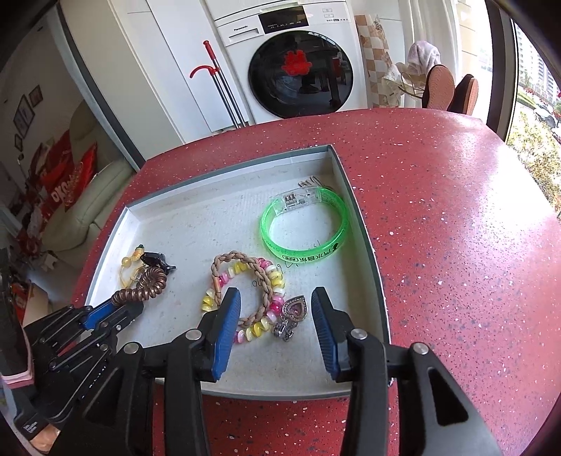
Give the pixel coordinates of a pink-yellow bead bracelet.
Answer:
(245, 297)

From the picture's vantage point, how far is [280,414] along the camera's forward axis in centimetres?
11.1

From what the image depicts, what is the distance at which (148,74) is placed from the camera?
22.07 inches

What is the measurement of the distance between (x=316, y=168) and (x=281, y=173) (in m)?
0.039

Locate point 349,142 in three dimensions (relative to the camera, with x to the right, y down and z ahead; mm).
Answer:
(100, -130, 257)

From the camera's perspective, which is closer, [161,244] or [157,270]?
[157,270]

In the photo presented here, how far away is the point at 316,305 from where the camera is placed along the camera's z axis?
10.3 centimetres

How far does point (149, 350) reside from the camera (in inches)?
2.75

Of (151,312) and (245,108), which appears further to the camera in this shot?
(245,108)

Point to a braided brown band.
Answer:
(259,277)

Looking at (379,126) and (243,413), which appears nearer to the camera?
(243,413)

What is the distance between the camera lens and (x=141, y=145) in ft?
2.724

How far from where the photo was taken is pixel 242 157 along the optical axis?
0.303 m

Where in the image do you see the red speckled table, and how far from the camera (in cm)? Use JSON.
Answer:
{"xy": [438, 228], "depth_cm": 15.4}

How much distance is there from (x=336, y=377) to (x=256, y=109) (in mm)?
1176

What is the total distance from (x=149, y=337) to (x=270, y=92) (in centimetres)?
109.8

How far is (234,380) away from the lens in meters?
0.130

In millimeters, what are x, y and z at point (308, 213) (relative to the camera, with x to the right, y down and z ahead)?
(31, -25, 199)

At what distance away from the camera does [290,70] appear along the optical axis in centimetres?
77.5

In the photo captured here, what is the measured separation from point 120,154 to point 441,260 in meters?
1.374

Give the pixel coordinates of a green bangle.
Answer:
[304, 225]
